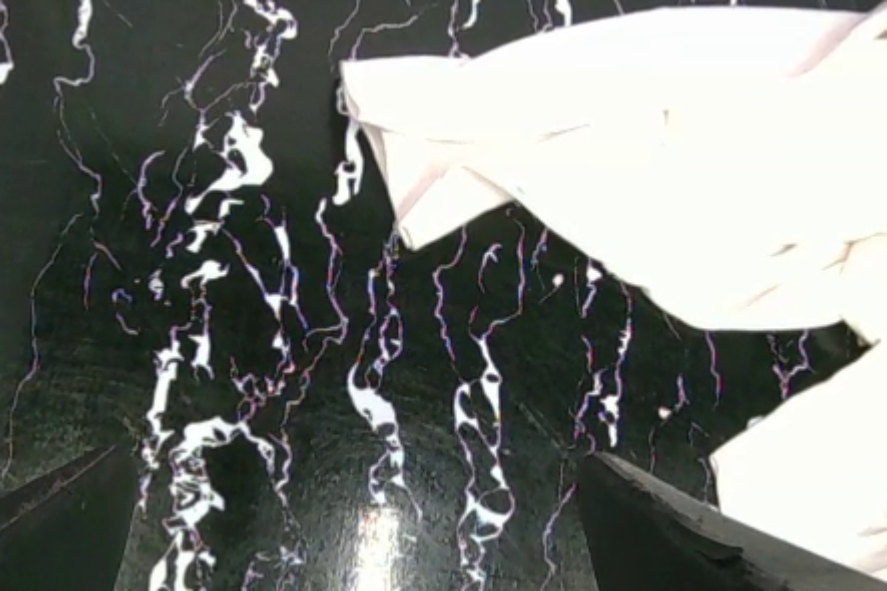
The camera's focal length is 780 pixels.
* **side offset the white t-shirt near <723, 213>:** right 7.7 inches
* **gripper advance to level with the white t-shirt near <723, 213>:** 10.1 inches
